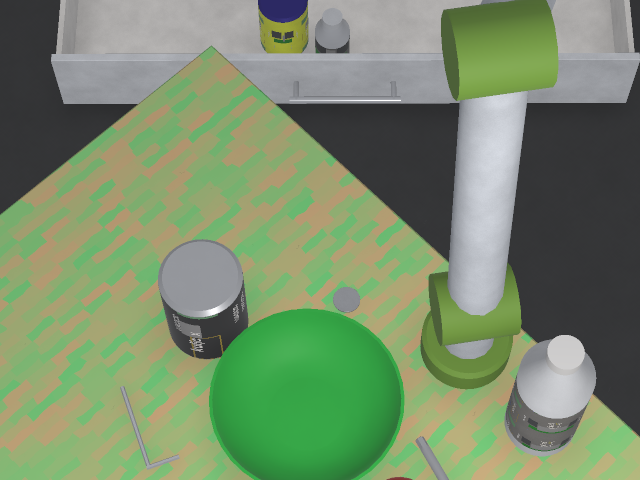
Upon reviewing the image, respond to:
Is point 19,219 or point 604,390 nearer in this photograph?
point 19,219

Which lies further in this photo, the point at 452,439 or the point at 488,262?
the point at 452,439

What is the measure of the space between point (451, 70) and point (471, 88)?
1.05 inches

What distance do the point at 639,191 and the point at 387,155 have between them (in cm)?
37.6

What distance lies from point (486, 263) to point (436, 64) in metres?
1.058

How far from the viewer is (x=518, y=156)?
1.173 meters

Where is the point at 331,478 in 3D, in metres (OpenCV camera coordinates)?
(0.010, 0.209, 1.390)

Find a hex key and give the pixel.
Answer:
(139, 436)

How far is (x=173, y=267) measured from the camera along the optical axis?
1.378 m

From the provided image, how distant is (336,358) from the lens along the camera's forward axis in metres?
1.447

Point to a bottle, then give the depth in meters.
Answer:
[549, 396], 1.300 meters

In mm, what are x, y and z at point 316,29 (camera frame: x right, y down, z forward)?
(-5, -312, 2348)

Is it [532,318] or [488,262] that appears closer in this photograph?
[488,262]

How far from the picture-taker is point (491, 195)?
46.97 inches

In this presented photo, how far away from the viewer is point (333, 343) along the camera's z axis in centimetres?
144.6

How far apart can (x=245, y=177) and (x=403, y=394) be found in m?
0.283

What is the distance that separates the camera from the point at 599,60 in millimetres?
2282

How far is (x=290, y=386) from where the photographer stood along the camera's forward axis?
1443 millimetres

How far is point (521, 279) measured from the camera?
228.6cm
